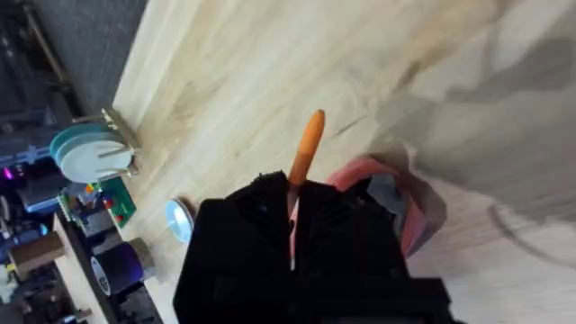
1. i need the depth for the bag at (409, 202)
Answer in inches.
10.2 inches
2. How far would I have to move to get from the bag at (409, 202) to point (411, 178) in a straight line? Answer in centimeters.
2.7 centimeters
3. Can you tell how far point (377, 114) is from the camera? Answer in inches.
11.0 inches
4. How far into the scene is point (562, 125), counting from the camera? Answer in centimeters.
20.1 centimeters
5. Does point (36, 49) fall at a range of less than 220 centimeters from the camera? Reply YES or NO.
NO
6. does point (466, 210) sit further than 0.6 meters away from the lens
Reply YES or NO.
NO
